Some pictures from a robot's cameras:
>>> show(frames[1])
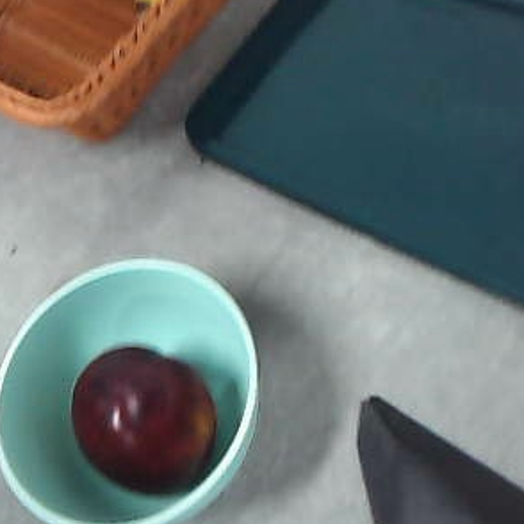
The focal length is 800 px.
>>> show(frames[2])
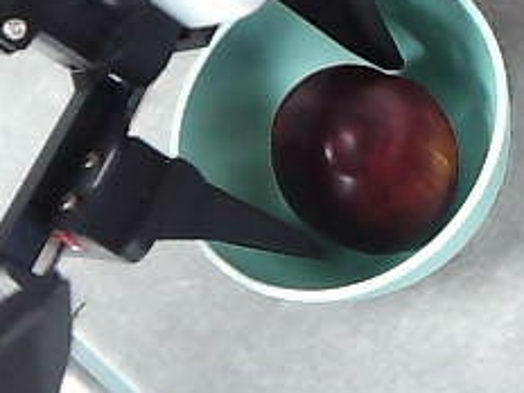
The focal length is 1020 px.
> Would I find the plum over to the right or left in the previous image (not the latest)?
left
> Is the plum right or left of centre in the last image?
right
